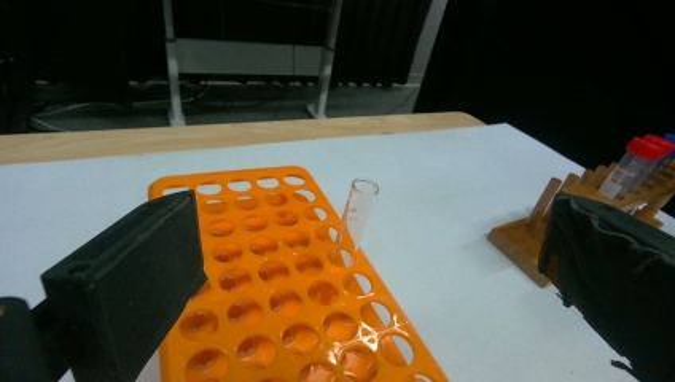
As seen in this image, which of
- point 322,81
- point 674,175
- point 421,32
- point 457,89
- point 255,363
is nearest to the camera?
point 255,363

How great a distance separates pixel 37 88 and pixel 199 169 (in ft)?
6.180

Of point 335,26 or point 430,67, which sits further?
point 335,26

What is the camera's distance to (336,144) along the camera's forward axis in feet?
1.481

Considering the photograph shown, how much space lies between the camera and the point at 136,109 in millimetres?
1673

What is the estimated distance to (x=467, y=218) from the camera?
1.212 ft

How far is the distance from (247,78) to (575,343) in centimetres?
216.9

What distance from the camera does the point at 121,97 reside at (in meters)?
1.443

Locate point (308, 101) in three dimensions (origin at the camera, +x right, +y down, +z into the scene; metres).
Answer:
(-0.172, -0.552, 2.115)

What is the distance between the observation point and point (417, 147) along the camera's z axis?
48.8 cm

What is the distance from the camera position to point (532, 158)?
0.536 m

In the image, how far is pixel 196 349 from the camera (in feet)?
0.517

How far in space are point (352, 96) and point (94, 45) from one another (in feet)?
4.759

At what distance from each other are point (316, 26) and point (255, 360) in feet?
6.977

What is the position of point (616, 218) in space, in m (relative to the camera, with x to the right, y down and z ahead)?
(0.058, 0.006, 0.071)

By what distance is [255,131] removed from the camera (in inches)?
18.89

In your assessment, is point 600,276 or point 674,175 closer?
point 600,276
